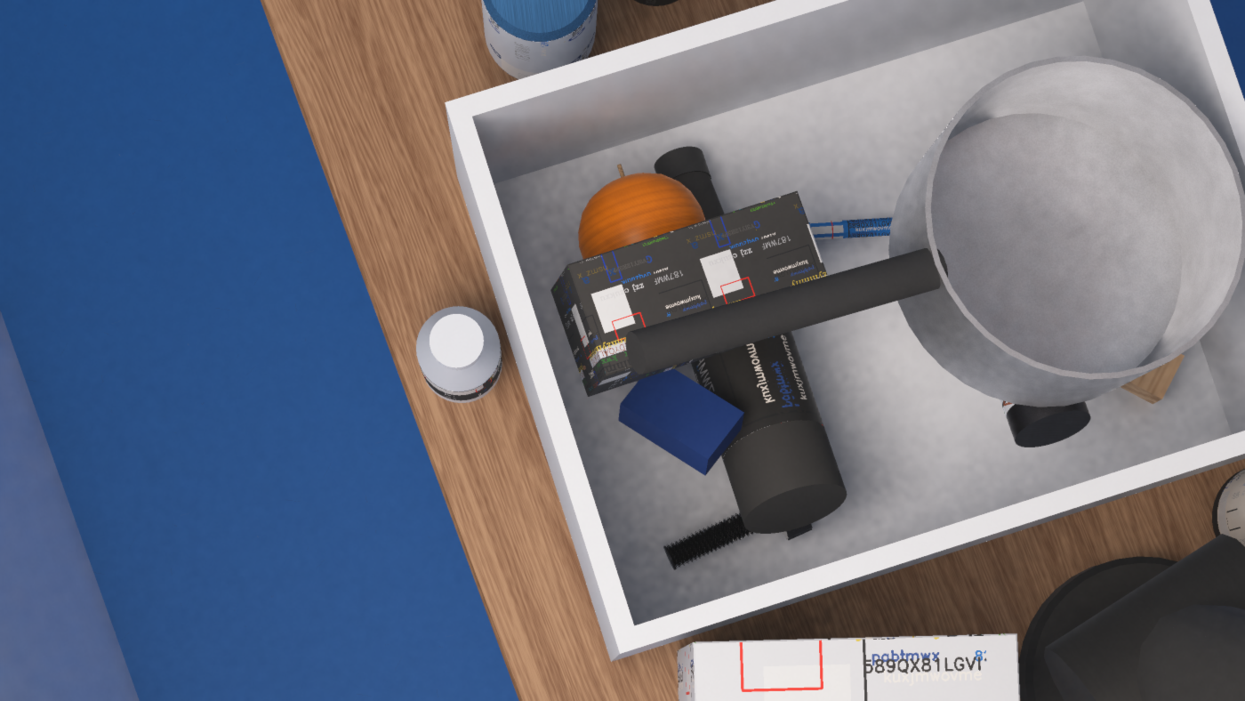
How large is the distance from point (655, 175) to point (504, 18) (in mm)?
122

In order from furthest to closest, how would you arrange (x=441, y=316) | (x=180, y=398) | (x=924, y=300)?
1. (x=180, y=398)
2. (x=441, y=316)
3. (x=924, y=300)

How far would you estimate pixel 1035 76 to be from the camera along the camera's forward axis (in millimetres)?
1601

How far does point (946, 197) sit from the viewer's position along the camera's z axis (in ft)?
5.431

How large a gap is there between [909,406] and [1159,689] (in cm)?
30.8

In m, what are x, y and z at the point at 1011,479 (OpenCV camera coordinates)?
(0.228, 0.075, 1.802)

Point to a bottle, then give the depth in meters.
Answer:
(459, 354), 1.699 meters

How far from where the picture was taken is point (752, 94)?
1795 millimetres

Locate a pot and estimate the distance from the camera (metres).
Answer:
[1033, 242], 1.657 metres

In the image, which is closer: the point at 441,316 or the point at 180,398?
the point at 441,316

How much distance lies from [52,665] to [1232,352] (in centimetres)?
92.3

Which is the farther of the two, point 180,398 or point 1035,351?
point 180,398

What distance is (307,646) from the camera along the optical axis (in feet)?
8.675

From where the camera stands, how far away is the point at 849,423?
1.803 meters

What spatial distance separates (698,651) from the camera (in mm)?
1588

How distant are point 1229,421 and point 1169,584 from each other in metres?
0.208

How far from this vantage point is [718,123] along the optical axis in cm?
182.3

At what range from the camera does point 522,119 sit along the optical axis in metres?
1.651

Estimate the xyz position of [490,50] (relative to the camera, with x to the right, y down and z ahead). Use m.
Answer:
(-0.078, -0.177, 1.811)
